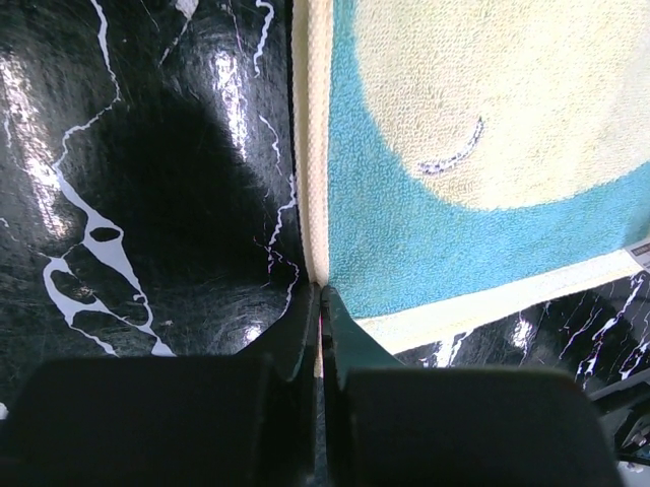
Q: Robot, how far are your fingertips from the towel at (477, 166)? In mm, please. A rough figure will do.
A: 76 millimeters in a straight line.
